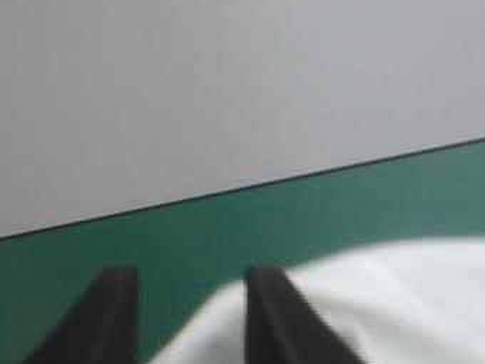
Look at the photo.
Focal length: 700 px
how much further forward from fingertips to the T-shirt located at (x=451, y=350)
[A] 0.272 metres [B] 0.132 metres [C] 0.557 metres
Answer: [B] 0.132 metres
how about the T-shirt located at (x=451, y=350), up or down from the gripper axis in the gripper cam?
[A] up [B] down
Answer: [B] down
